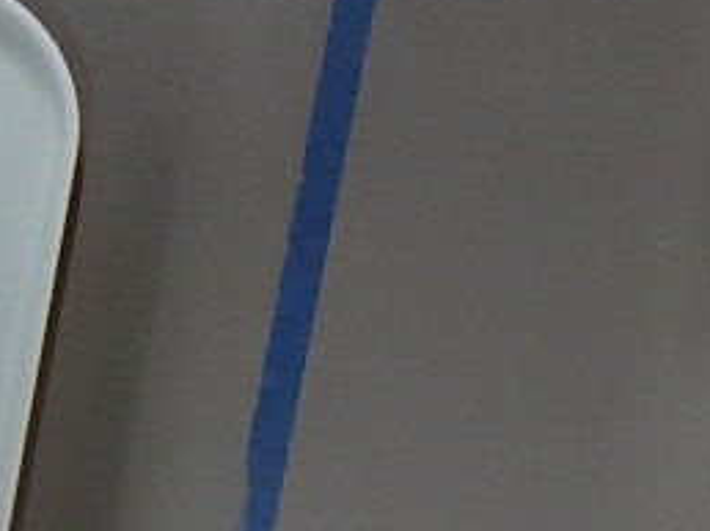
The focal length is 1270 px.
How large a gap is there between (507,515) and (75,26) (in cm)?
15.8

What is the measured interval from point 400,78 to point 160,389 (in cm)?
9.5

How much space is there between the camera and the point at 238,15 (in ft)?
1.012

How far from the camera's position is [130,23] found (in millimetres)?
308

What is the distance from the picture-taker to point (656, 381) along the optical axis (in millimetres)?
311

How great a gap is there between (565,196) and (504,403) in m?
0.053

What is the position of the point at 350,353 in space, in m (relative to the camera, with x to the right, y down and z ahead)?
(-0.001, 0.022, 0.310)

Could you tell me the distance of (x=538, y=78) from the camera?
310 millimetres

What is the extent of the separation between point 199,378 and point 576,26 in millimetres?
126

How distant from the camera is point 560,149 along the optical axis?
310mm

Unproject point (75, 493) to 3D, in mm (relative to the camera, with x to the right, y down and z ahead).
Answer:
(-67, 55, 309)

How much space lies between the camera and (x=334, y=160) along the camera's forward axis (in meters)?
0.309

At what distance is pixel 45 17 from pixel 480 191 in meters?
0.112

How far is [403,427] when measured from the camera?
1.019 feet

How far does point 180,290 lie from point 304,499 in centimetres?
5.9

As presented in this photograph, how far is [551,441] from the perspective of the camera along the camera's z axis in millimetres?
311

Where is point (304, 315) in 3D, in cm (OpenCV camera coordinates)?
(-1.2, 1.2, 31.0)

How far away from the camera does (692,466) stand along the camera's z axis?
1.023 feet
